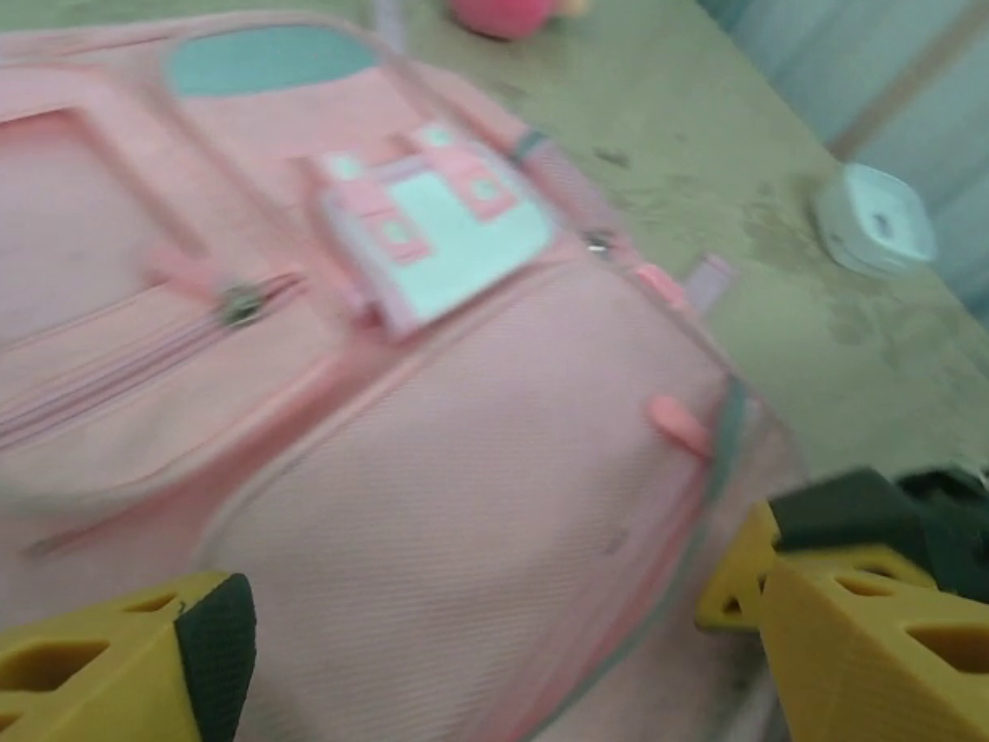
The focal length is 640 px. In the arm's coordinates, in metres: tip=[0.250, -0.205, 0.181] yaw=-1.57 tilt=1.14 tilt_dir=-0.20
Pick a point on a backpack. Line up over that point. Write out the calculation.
Backpack: at (470, 513)
Where the gripper would land: (366, 701)
Error right in the image ≈ 0.026 m
Error up in the image ≈ 0.054 m
Image right, in the arm's axes = (cos(yaw), sin(yaw)) = (cos(-1.57), sin(-1.57)) = (0.001, -1.000)
Image up, in the arm's axes = (-sin(yaw), cos(yaw)) = (1.000, 0.001)
Move = error right × image right + error up × image up = 0.026 × (0.001, -1.000) + 0.054 × (1.000, 0.001) = (0.054, -0.026) m
Target = tip + move = (0.250, -0.205) + (0.054, -0.026) = (0.304, -0.231) m
Distance to move = √(0.054² + (-0.026)²) = 0.060 m
Lined up before moving (within 0.02 m)? 0.060 ≥ 0.02, so no
